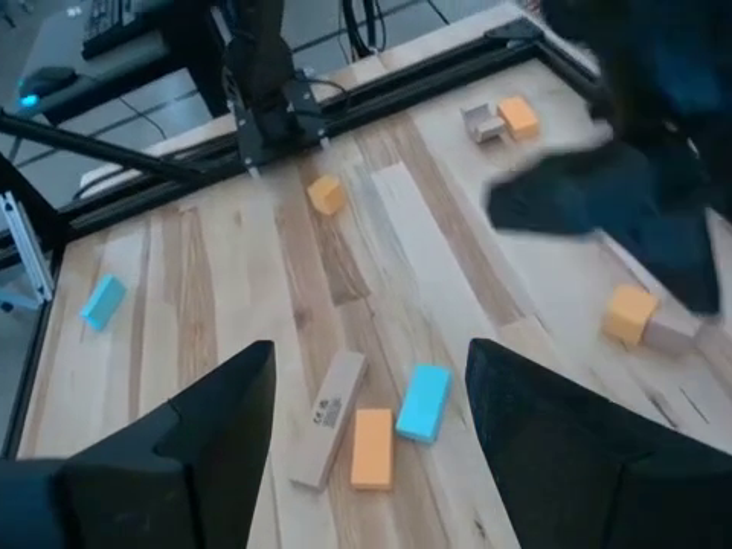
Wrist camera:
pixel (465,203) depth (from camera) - 0.56 m
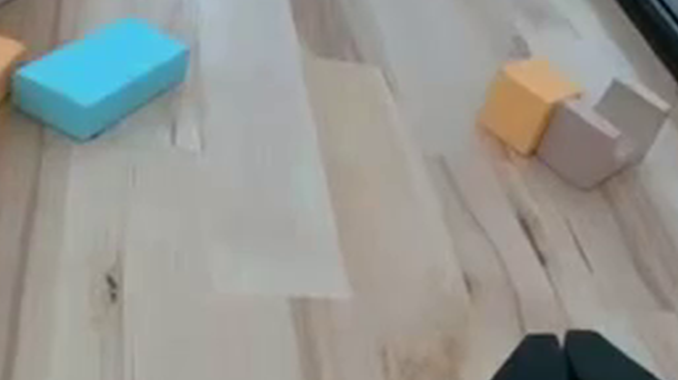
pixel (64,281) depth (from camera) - 0.26 m
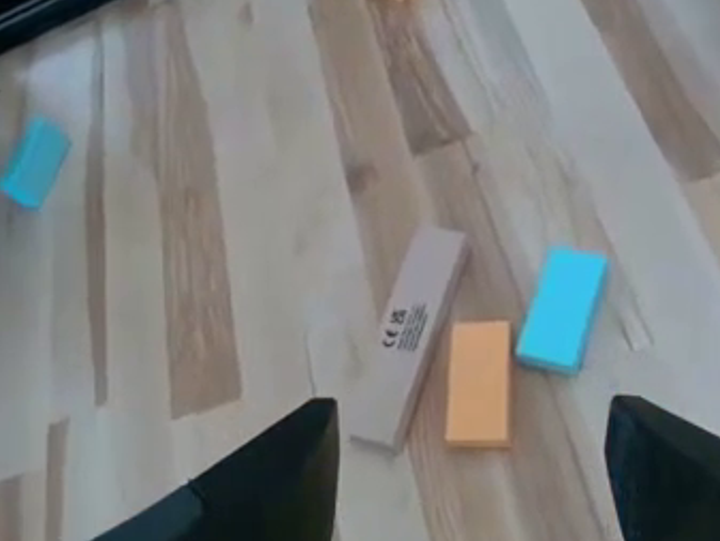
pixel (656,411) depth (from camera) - 0.09 m
